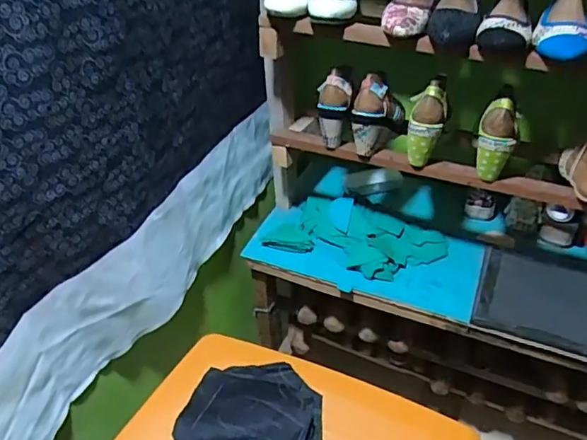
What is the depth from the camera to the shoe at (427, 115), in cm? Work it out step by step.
Edges: (432, 78), (423, 167)
Physical size parallel to the image plane ≈ 16.7 cm
Size in pixels = √((432 - 423)² + (167 - 78)²) = 89 px
Focal length ≈ 540 px
Depth = focal length · physical size / size in pixels = 540 · 16.7 / 89 = 101.3 cm
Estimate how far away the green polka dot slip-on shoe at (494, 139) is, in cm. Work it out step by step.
Edges: (498, 97), (495, 180)
Physical size parallel to the image plane ≈ 14.7 cm
Size in pixels = √((498 - 495)² + (180 - 97)²) = 83 px
Depth = focal length · physical size / size in pixels = 540 · 14.7 / 83 = 95.6 cm
